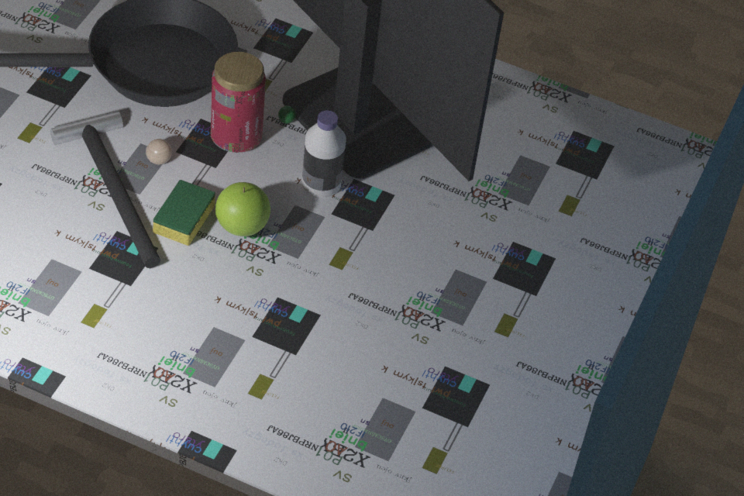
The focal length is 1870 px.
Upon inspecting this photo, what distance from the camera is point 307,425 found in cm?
260.9

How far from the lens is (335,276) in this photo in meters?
2.789

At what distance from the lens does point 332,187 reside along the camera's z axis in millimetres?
2879

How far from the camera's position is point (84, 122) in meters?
2.913

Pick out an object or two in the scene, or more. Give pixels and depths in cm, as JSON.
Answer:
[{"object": "hammer", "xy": [110, 176], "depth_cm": 284.6}, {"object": "ball", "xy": [159, 151], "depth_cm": 287.5}]

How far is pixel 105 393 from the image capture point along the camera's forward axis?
2616 millimetres

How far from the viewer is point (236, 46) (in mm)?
3026

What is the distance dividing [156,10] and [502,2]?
1.571 meters

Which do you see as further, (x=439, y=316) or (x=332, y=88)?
(x=332, y=88)

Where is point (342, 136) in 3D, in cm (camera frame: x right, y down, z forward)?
(-4.5, -16.8, 282.4)

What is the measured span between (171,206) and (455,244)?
0.433m

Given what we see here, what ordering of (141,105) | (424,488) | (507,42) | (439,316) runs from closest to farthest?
(424,488) → (439,316) → (141,105) → (507,42)

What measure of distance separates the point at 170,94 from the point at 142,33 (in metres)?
0.148

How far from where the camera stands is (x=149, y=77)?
3020mm

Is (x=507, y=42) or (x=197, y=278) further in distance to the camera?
(x=507, y=42)

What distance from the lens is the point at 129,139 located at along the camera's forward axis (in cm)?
293.3

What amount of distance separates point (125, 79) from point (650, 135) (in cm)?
85.3

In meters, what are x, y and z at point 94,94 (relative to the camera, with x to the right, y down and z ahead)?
(-0.443, -0.246, 2.991)
